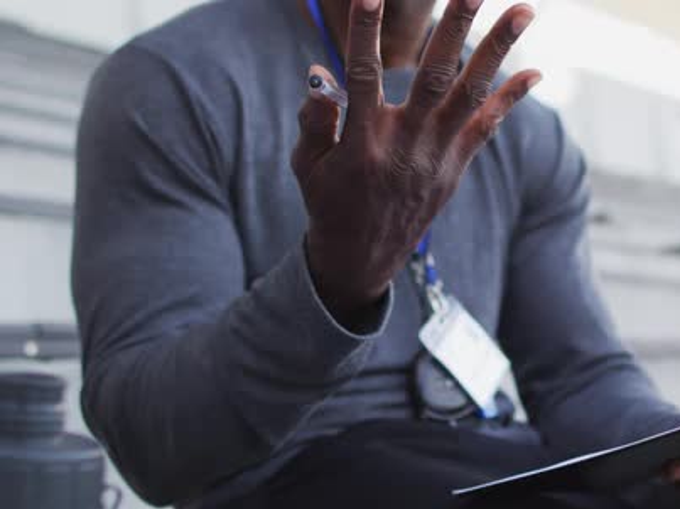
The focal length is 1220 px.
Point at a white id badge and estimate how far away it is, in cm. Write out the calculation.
Pixel: (466, 351)
Endpoints: (437, 312), (495, 393)
Apparent size = sqrt((495 - 437)^2 + (393 - 312)^2) = 100 px
Actual size ≈ 7.2 cm
Distance from the camera = focal length * actual size / apparent size = 1220 * 7.2 / 100 = 87.8 cm
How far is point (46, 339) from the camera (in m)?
1.04
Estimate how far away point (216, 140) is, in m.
0.82
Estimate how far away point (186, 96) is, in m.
0.81
